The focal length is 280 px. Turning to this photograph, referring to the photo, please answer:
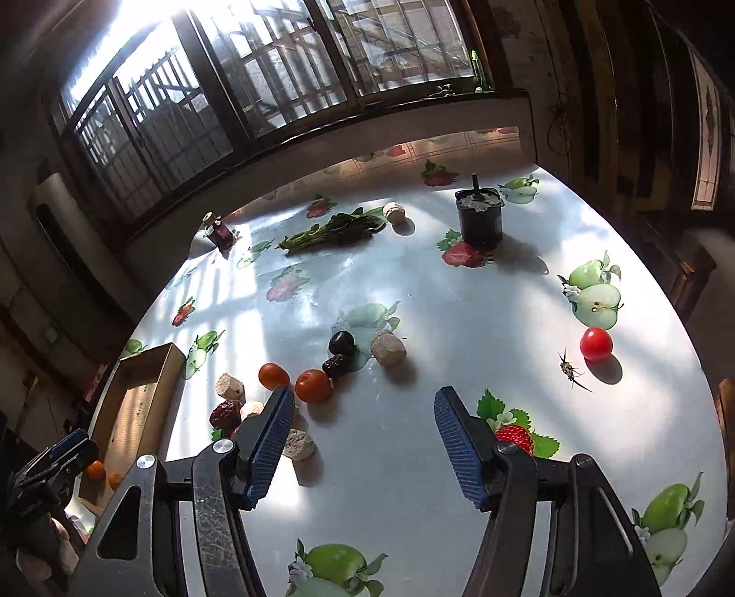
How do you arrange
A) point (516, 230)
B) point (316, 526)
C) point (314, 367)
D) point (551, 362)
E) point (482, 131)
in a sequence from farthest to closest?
point (482, 131) > point (516, 230) > point (314, 367) > point (551, 362) > point (316, 526)

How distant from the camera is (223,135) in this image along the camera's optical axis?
1190 millimetres

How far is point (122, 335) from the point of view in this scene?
152.9cm

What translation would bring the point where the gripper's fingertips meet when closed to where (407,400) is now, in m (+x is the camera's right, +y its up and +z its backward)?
(0.037, -0.035, -0.103)

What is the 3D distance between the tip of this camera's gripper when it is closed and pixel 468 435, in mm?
58

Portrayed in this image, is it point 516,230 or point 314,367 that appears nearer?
point 314,367

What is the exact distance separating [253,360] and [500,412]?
0.279 meters

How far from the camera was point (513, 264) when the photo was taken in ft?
0.967

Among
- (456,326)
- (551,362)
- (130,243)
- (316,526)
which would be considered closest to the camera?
(316,526)

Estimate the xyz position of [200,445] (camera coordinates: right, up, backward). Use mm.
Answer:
(-188, -149, -263)

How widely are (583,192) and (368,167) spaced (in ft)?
3.832

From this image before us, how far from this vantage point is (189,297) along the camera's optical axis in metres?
0.532

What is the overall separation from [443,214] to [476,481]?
16.33 inches

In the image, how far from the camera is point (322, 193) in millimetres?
602

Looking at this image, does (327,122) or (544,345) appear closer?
(544,345)

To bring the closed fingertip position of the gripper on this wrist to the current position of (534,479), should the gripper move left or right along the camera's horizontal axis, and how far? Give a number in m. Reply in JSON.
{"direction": "right", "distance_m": 0.046}

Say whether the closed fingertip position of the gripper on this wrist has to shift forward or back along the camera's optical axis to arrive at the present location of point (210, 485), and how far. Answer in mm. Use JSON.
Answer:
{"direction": "back", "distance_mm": 74}

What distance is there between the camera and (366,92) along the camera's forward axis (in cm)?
97.7

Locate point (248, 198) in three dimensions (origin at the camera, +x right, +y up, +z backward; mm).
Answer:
(-589, 611, -1276)

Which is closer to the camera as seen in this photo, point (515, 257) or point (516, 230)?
point (515, 257)

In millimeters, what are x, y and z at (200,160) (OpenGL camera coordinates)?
(-986, 949, -1308)

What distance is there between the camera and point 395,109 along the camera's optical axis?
927 mm

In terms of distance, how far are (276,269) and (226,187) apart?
111.4 centimetres

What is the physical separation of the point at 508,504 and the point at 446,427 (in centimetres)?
5.0

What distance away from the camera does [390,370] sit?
0.853 feet

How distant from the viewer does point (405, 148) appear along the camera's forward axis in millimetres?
507

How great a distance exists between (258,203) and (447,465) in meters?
0.710
